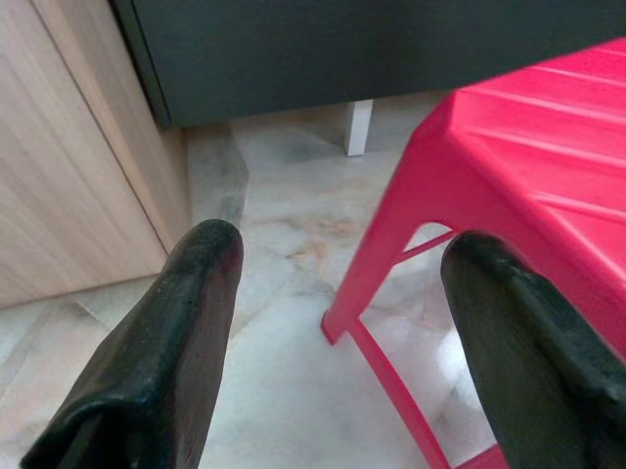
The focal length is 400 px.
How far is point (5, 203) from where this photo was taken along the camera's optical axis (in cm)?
42.3

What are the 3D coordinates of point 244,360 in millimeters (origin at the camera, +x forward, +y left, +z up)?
(623, 115, -212)

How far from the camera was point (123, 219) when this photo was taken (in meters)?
0.488

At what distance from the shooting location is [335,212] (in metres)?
0.800

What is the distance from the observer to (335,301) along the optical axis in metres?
0.561

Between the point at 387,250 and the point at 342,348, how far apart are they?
301 mm

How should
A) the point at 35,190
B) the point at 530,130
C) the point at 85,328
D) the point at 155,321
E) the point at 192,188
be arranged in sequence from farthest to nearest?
the point at 192,188 > the point at 85,328 > the point at 35,190 > the point at 530,130 > the point at 155,321

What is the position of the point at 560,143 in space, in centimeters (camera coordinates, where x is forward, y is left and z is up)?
(27.3, -17.1, 5.8)

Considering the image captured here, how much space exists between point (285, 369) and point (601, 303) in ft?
1.612

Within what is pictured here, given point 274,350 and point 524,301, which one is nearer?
point 524,301

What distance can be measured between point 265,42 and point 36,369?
0.610m

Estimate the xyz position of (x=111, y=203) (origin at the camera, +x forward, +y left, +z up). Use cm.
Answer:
(46.2, 24.1, 2.7)

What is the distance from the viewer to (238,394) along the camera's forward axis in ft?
1.946

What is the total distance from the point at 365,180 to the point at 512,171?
601mm

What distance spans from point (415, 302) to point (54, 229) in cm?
55.8

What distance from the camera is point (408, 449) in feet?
1.810

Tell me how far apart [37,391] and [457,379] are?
65.1 centimetres

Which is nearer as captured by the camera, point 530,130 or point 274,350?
point 530,130

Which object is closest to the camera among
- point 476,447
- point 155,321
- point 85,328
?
point 155,321

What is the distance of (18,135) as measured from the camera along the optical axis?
366 mm

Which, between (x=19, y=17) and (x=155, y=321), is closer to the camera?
(x=155, y=321)

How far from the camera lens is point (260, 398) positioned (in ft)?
1.935

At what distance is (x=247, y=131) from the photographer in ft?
3.068
